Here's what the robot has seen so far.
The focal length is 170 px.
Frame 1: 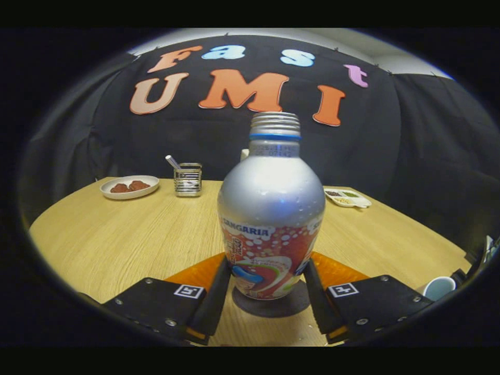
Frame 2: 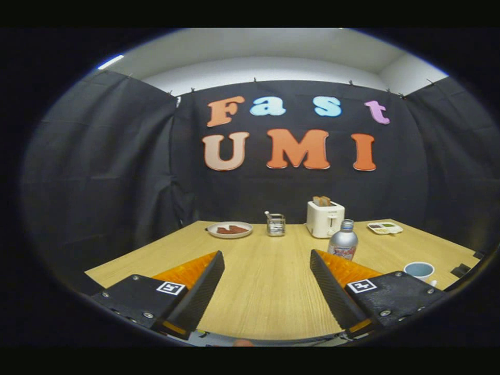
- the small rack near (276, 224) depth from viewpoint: 0.685 meters
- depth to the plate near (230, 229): 0.748 meters
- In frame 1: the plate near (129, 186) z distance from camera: 0.439 meters
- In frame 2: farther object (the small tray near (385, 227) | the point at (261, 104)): the point at (261, 104)
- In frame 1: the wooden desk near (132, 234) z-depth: 0.246 meters
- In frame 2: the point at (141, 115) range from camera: 0.886 meters
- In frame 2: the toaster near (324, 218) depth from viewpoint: 0.587 meters
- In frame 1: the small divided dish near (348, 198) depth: 0.521 meters
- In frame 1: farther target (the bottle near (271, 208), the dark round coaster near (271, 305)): the dark round coaster
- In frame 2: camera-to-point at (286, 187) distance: 0.964 meters
